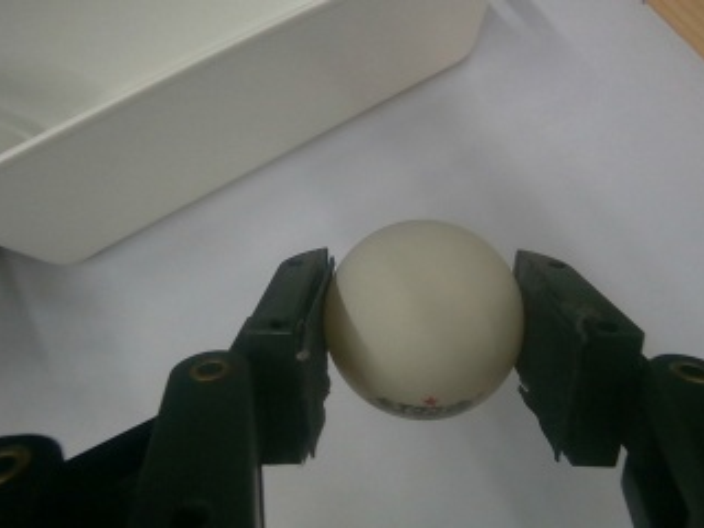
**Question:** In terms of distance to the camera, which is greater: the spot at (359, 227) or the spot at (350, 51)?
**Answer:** the spot at (359, 227)

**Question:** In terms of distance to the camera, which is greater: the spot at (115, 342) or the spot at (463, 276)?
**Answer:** the spot at (115, 342)

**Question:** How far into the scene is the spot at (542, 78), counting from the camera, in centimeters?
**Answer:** roughly 27.5 cm

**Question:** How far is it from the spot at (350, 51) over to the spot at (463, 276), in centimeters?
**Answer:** roughly 16.0 cm

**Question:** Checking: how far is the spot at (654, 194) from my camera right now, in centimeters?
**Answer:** roughly 25.2 cm

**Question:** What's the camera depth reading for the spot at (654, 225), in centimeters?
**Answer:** roughly 24.7 cm

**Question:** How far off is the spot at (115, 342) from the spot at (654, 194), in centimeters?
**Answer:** roughly 29.3 cm

